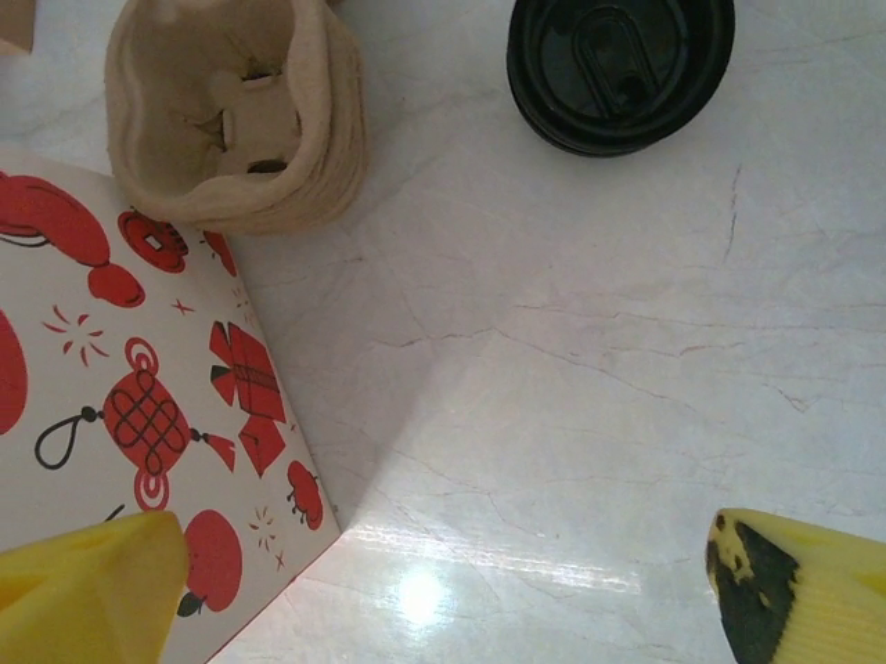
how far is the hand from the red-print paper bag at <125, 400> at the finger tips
5.7in.

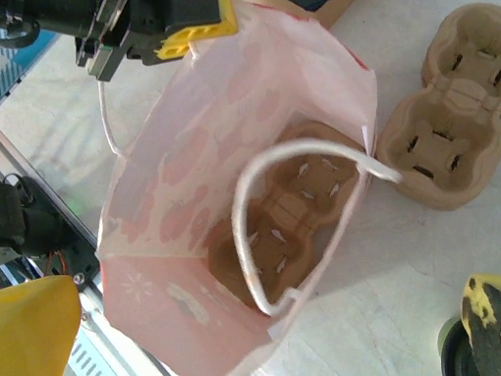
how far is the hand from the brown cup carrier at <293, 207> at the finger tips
13.8in.

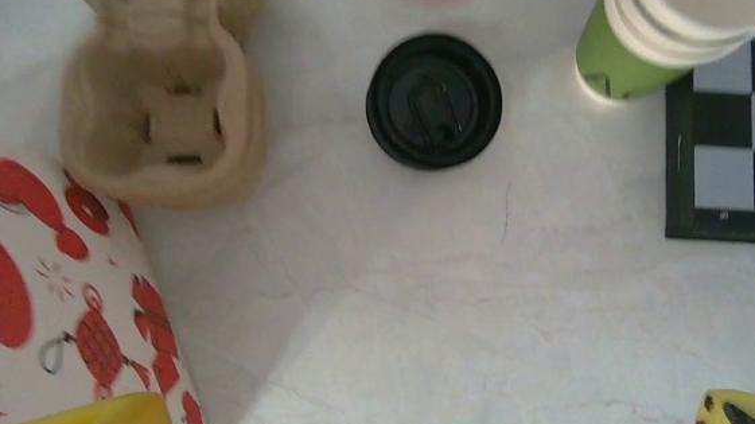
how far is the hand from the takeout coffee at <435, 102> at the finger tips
11.7in.

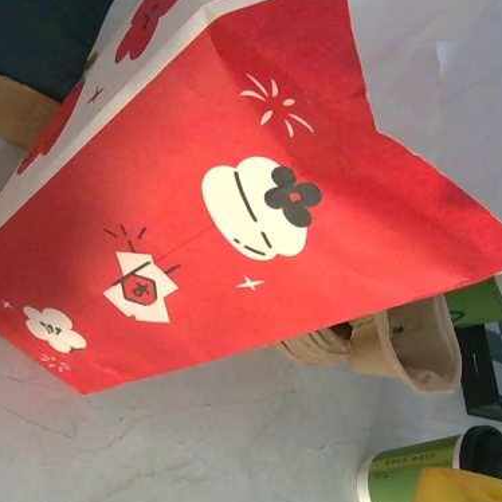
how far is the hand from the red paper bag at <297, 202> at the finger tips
3.8in.

